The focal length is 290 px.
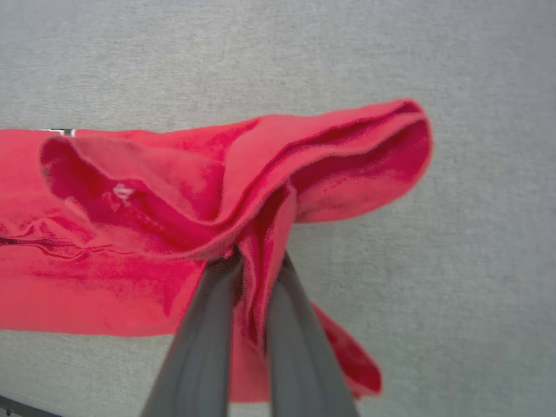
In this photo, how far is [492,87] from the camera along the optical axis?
0.186m

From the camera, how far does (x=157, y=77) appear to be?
7.93 inches

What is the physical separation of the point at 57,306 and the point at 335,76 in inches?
9.27

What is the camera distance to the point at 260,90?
19.4cm

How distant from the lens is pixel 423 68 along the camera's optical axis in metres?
0.191

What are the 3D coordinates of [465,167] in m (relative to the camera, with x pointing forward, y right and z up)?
(0.175, 0.108, 0.024)

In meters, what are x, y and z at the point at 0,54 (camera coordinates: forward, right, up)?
(0.228, -0.261, 0.146)

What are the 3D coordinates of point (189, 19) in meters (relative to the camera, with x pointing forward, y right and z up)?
(0.214, -0.070, 0.149)

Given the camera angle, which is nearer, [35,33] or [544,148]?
[544,148]

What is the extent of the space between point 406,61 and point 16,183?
27.5 centimetres

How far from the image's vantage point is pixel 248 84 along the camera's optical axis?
195 mm

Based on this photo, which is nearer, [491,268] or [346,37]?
[491,268]

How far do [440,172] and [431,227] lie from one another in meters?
0.033

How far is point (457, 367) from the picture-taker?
0.510 ft

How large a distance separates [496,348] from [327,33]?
0.707 ft

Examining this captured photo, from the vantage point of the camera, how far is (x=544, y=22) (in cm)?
19.8

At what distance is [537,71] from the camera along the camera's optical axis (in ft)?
0.618

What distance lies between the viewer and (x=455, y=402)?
153mm

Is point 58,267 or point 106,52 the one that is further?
point 106,52

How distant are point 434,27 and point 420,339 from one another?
0.199 meters

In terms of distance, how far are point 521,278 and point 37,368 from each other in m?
0.309
